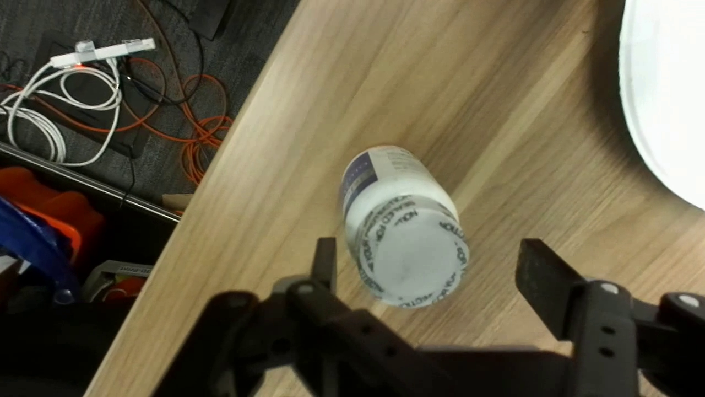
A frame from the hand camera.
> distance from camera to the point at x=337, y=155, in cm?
21.1 cm
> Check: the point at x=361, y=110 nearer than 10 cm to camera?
no
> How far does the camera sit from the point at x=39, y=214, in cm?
98.5 cm
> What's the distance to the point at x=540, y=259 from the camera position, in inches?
5.7 in
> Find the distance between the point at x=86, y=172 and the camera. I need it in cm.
129.5 cm
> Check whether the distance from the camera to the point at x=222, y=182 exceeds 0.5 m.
no
